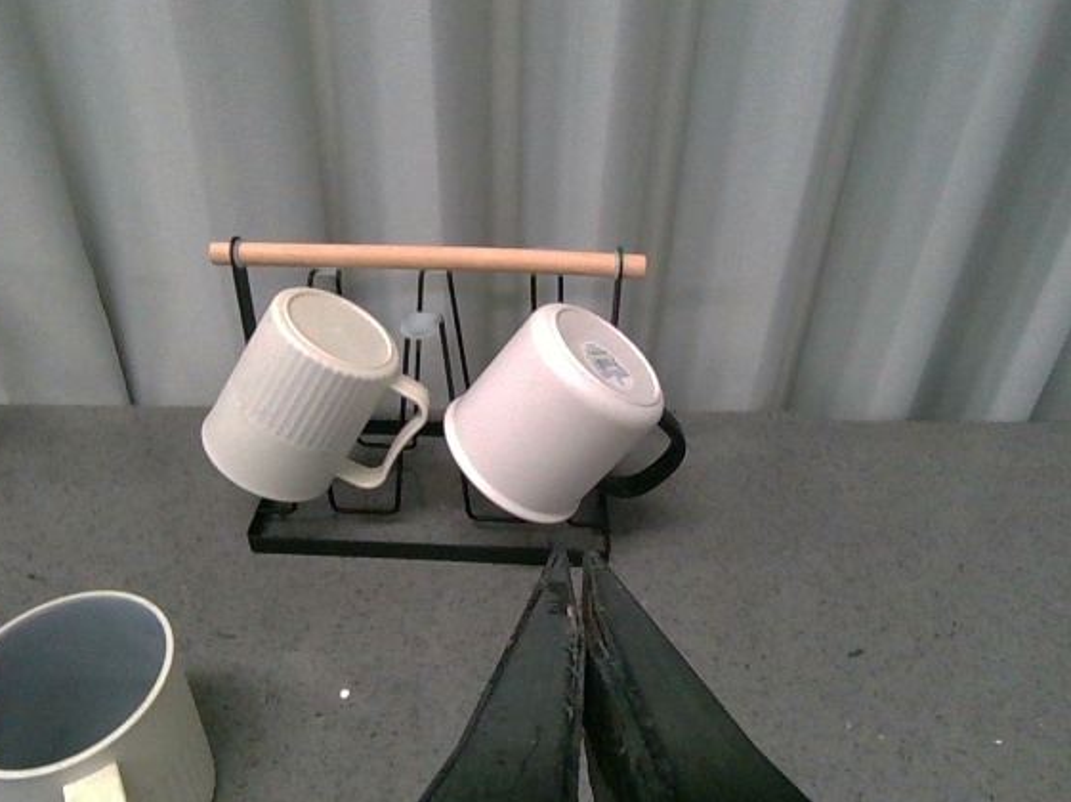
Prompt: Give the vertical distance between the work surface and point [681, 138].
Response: About 8.2 inches

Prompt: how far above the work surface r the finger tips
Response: About 10.5 inches

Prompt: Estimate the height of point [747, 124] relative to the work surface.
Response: About 8.8 inches

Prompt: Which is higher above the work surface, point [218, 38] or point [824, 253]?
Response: Point [218, 38]

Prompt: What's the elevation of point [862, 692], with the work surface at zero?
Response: About 0.0 inches

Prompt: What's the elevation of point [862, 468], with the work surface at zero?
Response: About 0.0 inches

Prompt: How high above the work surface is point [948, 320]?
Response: About 3.1 inches

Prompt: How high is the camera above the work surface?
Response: About 13.3 inches

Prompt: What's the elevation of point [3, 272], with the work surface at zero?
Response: About 4.8 inches

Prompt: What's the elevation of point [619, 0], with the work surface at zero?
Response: About 11.8 inches

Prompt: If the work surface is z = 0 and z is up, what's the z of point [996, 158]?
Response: About 8.2 inches

